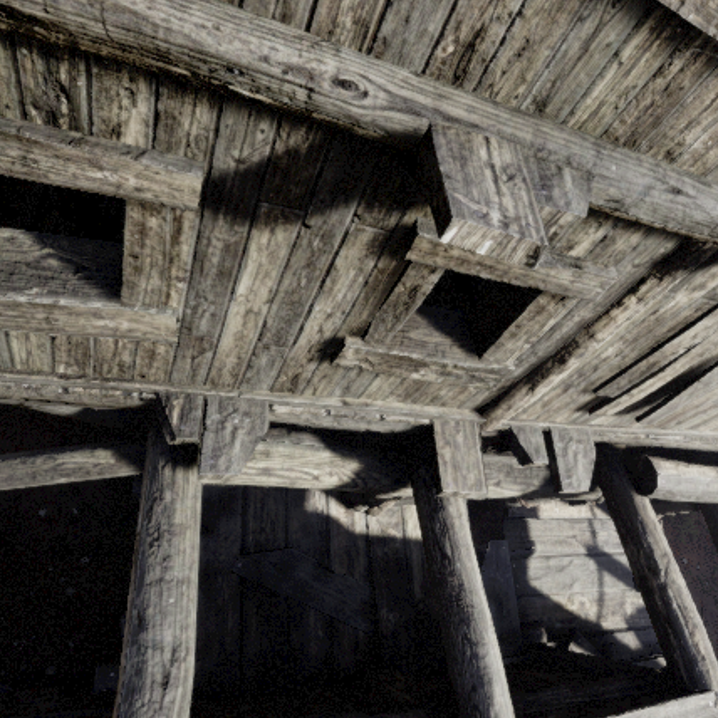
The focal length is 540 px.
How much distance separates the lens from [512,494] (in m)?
5.78

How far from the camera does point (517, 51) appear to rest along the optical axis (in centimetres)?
198

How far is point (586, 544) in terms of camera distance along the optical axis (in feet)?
27.7

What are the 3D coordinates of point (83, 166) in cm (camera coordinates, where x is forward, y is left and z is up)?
(222, 114, 81)

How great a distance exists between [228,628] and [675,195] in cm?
597

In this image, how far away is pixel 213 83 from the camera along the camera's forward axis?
1.90 m

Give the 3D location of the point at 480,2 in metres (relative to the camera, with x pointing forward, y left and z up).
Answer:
(1.81, -0.44, 1.29)

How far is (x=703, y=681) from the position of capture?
4605 millimetres

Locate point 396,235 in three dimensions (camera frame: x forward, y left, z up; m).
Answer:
(2.84, -0.21, 0.67)

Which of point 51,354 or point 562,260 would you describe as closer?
point 562,260

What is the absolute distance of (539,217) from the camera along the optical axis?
6.71 ft

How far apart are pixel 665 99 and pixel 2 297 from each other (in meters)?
3.43

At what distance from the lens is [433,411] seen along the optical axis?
473 cm

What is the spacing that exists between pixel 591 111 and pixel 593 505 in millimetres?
7817

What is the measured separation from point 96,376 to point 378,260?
2.20 m

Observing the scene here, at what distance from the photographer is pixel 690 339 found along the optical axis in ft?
12.6

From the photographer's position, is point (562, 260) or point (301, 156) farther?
point (562, 260)

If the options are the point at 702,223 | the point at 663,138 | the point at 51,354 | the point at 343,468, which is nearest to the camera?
the point at 663,138

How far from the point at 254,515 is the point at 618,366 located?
15.1ft

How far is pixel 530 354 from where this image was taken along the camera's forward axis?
159 inches

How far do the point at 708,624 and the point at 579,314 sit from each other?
10.5 metres

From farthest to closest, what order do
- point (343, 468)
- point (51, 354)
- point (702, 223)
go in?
point (343, 468) → point (51, 354) → point (702, 223)

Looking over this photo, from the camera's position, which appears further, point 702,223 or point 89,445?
point 89,445
